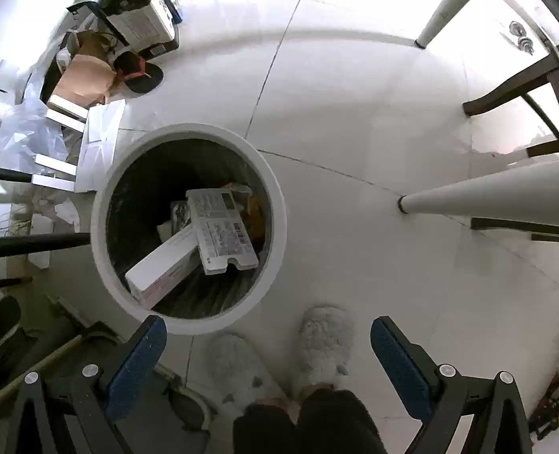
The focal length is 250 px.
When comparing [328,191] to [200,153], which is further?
[328,191]

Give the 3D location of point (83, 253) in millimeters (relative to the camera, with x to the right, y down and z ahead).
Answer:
(-555, 62, 529)

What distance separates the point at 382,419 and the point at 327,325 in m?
0.405

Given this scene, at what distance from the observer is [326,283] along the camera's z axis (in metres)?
0.522

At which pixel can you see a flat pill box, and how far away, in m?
(221, 225), 0.335 m

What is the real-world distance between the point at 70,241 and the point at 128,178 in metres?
0.222

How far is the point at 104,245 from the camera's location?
0.268 m

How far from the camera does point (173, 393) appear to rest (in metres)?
0.483

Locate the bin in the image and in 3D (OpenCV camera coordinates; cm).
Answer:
(275, 200), at (-0.4, -2.8, 25.6)

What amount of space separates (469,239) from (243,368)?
0.663 metres

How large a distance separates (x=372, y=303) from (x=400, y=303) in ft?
0.252

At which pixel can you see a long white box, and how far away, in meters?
[162,263], 0.270 meters

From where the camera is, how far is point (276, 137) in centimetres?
52.3

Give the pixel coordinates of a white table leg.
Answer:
[497, 198]

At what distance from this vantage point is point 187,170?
1.149ft

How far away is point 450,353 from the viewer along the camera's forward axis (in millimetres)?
516

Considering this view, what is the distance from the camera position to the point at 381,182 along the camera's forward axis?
1.706 ft

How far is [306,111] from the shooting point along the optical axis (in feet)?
1.711

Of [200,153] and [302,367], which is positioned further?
[302,367]

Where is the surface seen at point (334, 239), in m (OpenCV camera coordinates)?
(0.119, 0.026, 0.522)
